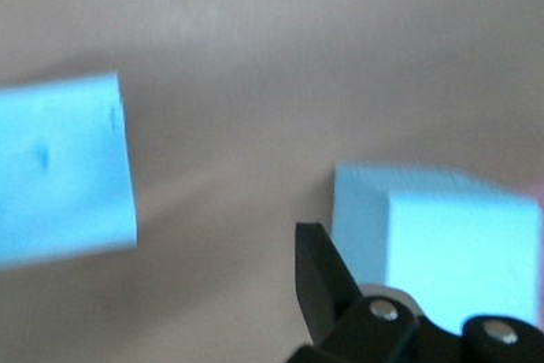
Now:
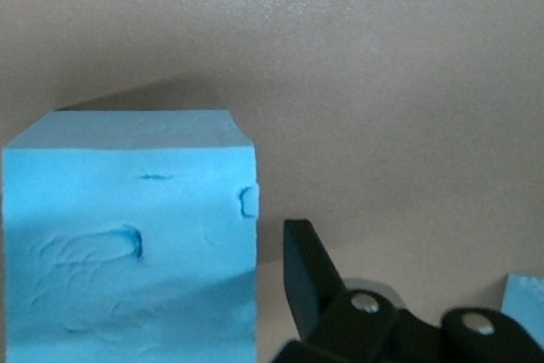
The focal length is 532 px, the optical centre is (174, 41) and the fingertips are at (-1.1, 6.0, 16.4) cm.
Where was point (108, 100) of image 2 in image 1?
[27, 78]
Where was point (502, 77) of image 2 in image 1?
[316, 24]
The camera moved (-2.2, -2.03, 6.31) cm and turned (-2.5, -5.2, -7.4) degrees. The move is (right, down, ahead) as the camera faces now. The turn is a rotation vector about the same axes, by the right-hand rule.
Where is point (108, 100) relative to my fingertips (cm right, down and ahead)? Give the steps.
Match in image 1: (27, 78)
Lens distortion: small
With the camera's turn undone = (27, 78) rotated by (2.5, 5.2, 7.4) degrees = (76, 39)
Shift in y = 39 - 100 = -61 px
Pixels from centre = 39 - 41 = -2 px
Depth = (focal length * move down - pixels from centre * move ahead) / shift = (532 * (-2.03) - (-2) * 6.31) / (-61) = (-1079.96 - (-12.62)) / (-61) = -1067.34 / (-61) = 17.5 cm
Right of the camera = (x - centre x) * depth / focal length = (108 - 174) * 17.5 / 532 = -2.2 cm
Down from the camera = (y - centre y) * depth / focal length = (100 - 41) * 17.5 / 532 = 1.9 cm
From the fingertips = (right, down, depth) - fingertips = (-2.2, 1.9, 17.5) - (-1.1, 6.0, 16.4) = (-1.1, -4.1, 1.1) cm
Is that point where the fingertips would close? no
